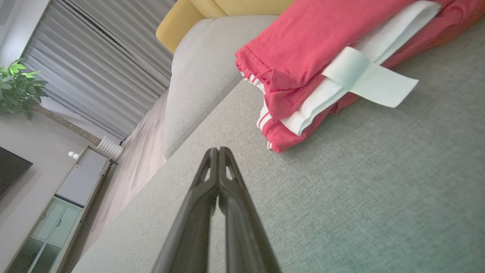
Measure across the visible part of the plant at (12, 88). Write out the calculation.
True span ≈ 68.1 cm
Opposite edges: (12, 62), (12, 113)
Apparent span = 113 - 62 = 51 px
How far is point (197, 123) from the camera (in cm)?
59.5
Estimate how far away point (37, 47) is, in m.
3.117
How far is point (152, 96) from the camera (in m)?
3.742
